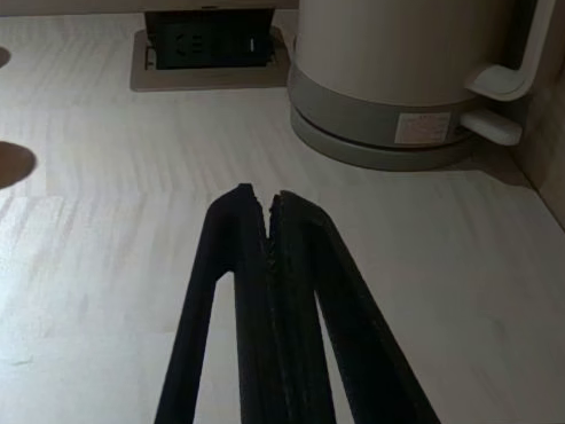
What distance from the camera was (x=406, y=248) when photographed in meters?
0.446

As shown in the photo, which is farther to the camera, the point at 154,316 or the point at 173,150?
the point at 173,150

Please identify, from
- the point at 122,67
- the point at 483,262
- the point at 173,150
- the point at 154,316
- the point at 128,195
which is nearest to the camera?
the point at 154,316

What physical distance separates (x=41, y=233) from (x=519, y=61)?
316mm

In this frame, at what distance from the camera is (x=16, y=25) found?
708 millimetres

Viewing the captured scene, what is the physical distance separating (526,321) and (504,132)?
5.38 inches

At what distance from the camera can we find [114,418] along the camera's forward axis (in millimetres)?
330

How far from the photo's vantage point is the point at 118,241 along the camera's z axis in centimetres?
43.7

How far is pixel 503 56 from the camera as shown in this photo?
19.49 inches

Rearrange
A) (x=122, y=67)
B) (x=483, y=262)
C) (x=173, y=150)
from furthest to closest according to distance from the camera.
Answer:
(x=122, y=67)
(x=173, y=150)
(x=483, y=262)

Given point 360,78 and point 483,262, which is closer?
point 483,262

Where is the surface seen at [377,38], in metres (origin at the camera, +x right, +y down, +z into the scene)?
(0.057, -0.106, 0.467)

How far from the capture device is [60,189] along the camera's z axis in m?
0.478

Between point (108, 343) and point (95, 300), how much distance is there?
34 mm

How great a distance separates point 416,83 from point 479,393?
0.672 ft

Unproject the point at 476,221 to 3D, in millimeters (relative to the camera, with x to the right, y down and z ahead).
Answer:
(117, 6, 468)

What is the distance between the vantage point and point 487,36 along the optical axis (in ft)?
1.537

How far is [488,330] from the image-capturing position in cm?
39.3

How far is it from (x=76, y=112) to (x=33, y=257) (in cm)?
17.9

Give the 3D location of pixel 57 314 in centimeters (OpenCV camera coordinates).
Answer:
(-11.9, 5.4, 38.4)

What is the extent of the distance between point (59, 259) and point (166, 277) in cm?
6.5

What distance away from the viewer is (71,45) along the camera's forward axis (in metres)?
0.670
